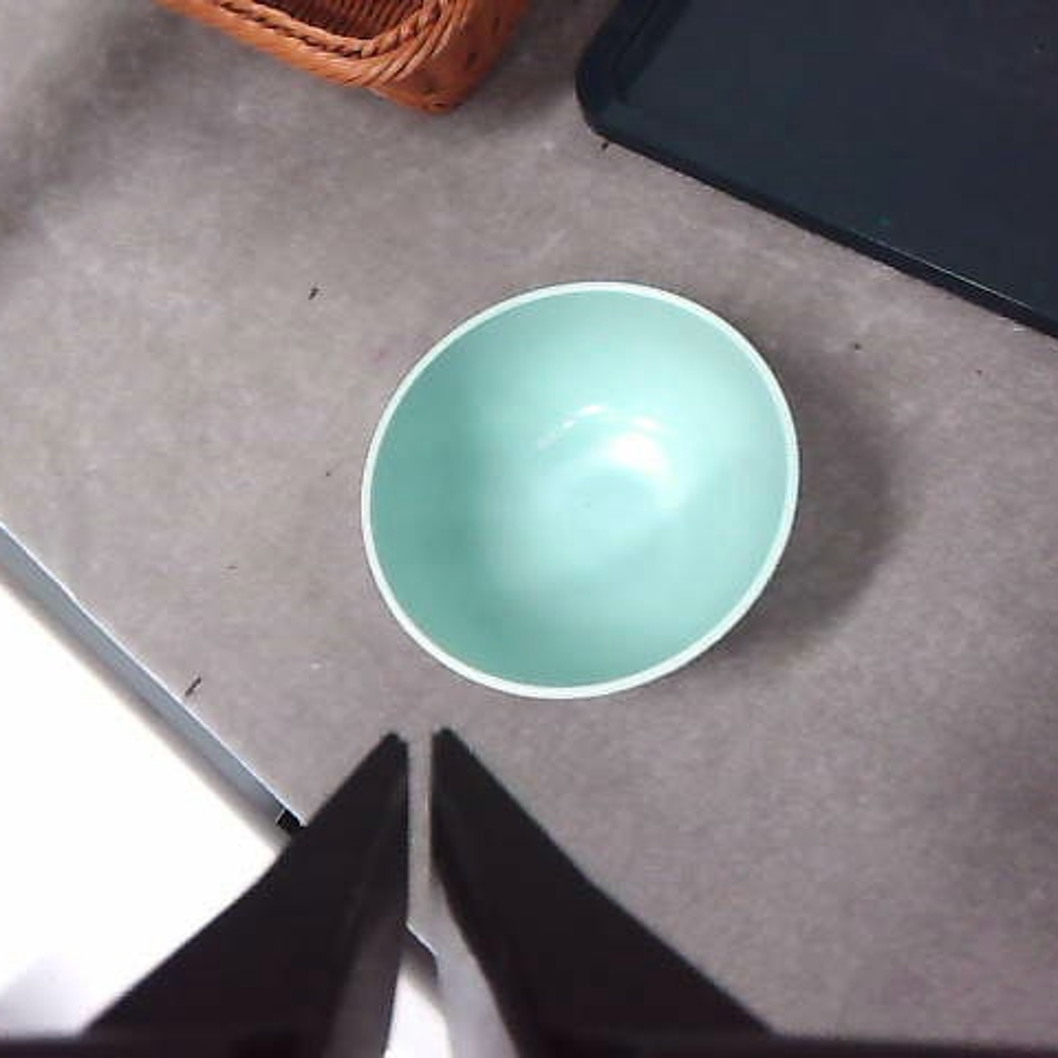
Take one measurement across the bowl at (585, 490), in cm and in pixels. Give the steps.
Real span ≈ 11.3 cm
Edges: (362, 491), (796, 491)
Apparent span = 796 - 362 = 434 px
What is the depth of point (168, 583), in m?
0.375
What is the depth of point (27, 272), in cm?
45.1
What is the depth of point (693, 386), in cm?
27.9
